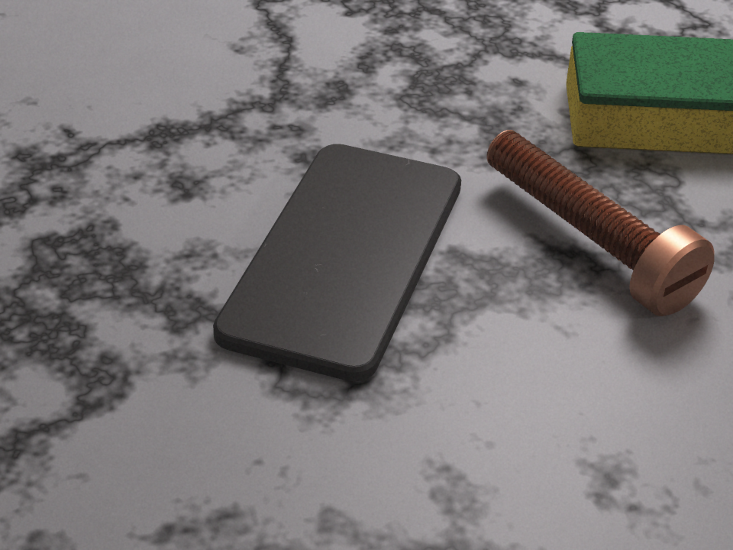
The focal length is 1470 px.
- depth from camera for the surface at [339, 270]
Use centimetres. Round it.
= 63
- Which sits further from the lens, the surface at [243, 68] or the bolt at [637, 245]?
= surface at [243, 68]
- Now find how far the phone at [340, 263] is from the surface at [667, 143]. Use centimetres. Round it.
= 19
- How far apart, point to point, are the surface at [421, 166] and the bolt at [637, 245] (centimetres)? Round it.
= 12
